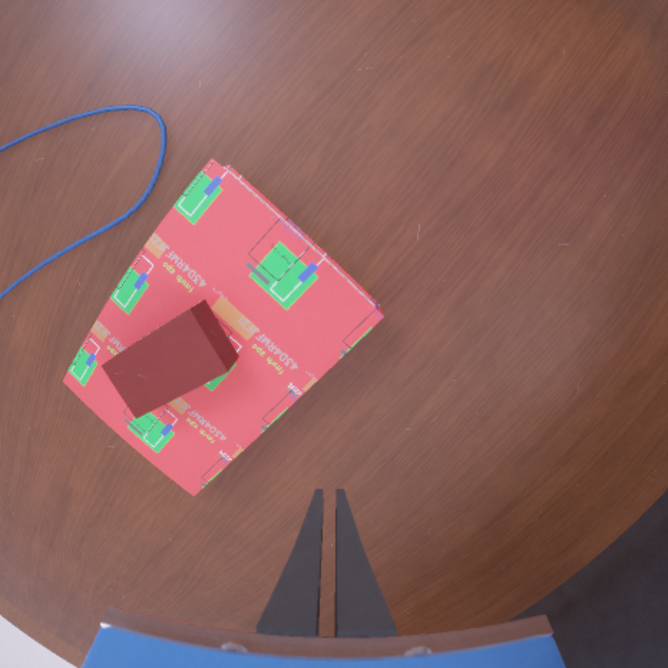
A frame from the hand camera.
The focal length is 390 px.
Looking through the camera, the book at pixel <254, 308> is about 205 millimeters away.
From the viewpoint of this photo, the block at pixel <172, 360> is 191 millimeters away.
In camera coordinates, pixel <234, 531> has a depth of 292 millimeters.
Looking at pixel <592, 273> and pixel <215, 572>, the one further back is pixel <215, 572>.
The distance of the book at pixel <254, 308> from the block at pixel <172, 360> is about 51 millimeters.
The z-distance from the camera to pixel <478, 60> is 184 millimeters.
